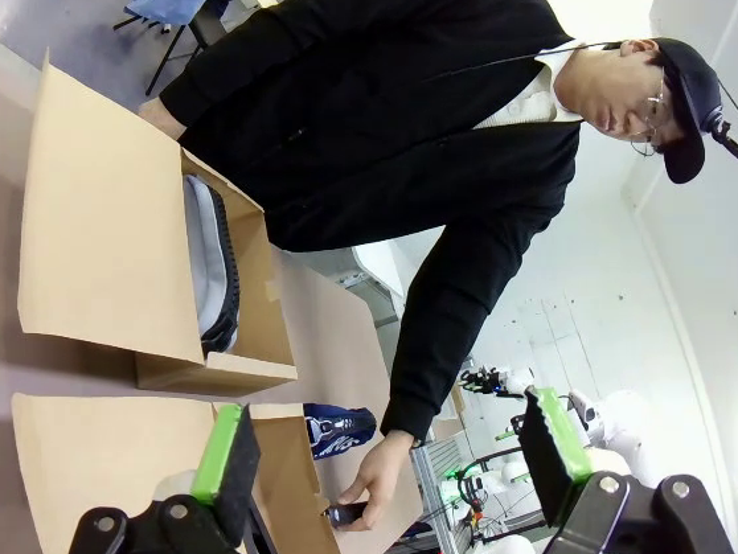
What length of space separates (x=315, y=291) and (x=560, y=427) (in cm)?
88.0

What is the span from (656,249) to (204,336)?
3804mm

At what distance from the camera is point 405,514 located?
993 millimetres

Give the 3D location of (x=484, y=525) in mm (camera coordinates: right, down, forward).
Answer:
(658, 1405, 2420)

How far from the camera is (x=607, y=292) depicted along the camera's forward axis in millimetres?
3417

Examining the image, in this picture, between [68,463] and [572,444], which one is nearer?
[572,444]

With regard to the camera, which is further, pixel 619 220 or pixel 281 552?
pixel 619 220

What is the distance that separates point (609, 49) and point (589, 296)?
10.539 ft

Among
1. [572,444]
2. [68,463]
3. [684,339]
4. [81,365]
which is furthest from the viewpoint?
[684,339]

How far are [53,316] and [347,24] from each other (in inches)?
20.15

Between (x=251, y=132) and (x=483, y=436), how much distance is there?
318.2cm

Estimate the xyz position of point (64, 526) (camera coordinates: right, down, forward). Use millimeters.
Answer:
(-164, 133, 196)

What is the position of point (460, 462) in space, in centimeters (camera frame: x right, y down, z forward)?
(56.4, 113.1, 276.0)

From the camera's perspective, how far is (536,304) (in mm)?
3585

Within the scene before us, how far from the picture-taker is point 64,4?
58.77 inches

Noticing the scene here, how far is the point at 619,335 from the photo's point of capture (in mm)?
3266

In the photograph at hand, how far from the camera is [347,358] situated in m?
1.01

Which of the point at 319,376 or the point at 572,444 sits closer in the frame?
the point at 572,444

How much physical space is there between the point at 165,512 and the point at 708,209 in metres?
3.38

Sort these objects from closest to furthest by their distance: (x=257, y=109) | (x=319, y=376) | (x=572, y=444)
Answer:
(x=572, y=444) < (x=257, y=109) < (x=319, y=376)

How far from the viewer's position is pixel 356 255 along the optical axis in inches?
59.31

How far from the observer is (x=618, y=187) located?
3624mm

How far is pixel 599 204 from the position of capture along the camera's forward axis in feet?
12.16
